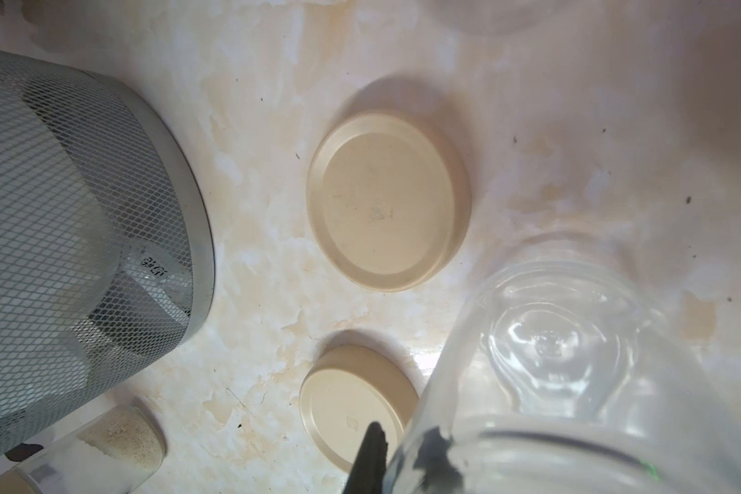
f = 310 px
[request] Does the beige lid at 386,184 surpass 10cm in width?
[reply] no
